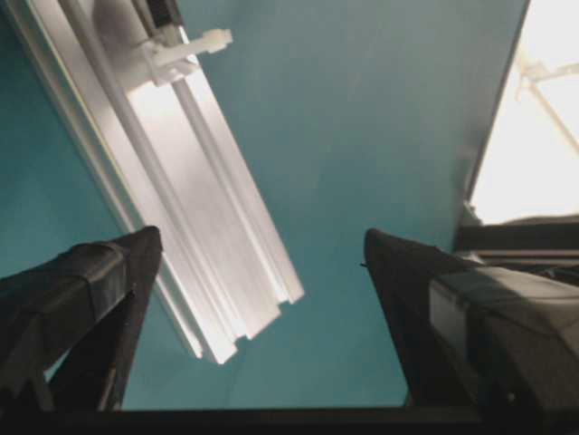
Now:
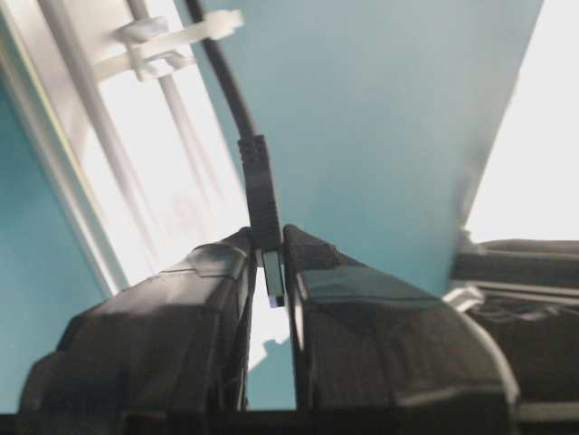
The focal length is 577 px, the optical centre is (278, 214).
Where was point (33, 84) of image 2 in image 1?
[73, 93]
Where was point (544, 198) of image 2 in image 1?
[547, 174]
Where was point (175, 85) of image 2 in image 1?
[188, 87]
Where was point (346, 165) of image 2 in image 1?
[346, 150]
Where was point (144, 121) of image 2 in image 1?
[162, 118]
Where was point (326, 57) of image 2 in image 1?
[321, 56]
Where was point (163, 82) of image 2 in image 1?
[176, 85]
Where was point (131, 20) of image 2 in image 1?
[147, 37]
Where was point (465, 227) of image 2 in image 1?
[468, 203]
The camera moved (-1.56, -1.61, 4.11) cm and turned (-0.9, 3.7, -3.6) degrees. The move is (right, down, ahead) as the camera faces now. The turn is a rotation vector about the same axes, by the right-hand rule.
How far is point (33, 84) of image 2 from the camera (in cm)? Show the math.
In image 1: (73, 93)
Lens distortion: small
Without the rotation = (73, 93) rotated by (0.9, -3.7, 3.6) degrees = (38, 66)
Disparity in y = 66 - 84 = -18 px
Pixels from centre = 66 - 214 = -148 px
Depth = (focal length * move down - pixels from centre * move ahead) / disparity = (577 * (-1.61) - (-148) * 4.11) / (-18) = (-928.97 - (-608.28)) / (-18) = -320.69 / (-18) = 17.8 cm
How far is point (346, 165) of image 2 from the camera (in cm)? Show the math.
In image 1: (346, 150)
Lens distortion: small
Without the rotation = (346, 150) rotated by (0.9, -3.7, 3.6) degrees = (313, 144)
Disparity in x = 313 - 346 = -33 px
Pixels from centre = 313 - 278 = 35 px
Depth = (focal length * move right - pixels from centre * move ahead) / disparity = (577 * (-1.56) - 35 * 4.11) / (-33) = (-900.12 - 143.85) / (-33) = -1043.97 / (-33) = 31.6 cm
